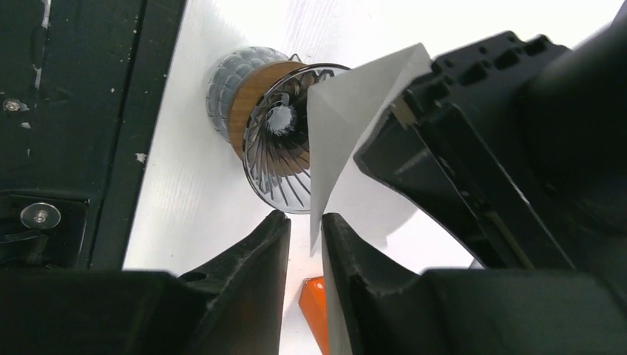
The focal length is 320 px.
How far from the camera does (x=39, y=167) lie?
0.30 m

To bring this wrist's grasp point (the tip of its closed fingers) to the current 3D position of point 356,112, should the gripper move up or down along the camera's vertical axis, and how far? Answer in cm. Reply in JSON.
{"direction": "up", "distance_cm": 4.6}

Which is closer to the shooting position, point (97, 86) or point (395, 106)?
point (395, 106)

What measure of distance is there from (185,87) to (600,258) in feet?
1.10

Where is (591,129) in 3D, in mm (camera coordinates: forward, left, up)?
(75, -67, 11)

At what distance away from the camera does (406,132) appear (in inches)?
5.49

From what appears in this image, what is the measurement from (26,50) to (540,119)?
1.158 feet

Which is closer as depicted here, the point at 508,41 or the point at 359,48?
the point at 508,41

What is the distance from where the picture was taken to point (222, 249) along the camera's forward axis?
0.42m

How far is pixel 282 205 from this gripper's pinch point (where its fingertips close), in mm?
91

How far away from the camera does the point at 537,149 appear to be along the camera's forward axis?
0.286 feet

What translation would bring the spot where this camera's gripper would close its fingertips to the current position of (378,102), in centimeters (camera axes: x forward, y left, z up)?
(-2.0, -3.0, 4.8)

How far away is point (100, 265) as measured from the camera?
0.36 m

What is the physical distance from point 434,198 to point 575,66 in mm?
77

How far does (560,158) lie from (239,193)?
0.35 metres

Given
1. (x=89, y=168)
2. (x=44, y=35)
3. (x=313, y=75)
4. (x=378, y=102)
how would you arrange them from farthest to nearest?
1. (x=89, y=168)
2. (x=44, y=35)
3. (x=313, y=75)
4. (x=378, y=102)

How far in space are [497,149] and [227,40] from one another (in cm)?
30.0

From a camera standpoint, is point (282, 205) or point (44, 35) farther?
point (44, 35)

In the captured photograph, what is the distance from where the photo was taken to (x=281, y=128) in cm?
28.3

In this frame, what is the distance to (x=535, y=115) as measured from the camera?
0.287ft

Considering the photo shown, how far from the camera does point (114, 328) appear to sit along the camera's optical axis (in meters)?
0.03

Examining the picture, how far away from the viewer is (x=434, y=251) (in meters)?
0.64

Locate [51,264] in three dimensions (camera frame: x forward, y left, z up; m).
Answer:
(0.315, 0.260, -0.088)

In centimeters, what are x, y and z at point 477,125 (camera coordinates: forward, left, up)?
(9.0, -4.7, 1.4)

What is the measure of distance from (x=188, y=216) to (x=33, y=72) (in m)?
0.20

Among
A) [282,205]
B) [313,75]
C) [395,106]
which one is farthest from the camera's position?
[282,205]

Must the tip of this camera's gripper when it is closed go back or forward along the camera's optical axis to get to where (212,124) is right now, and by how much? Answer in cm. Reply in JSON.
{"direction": "forward", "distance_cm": 20.1}
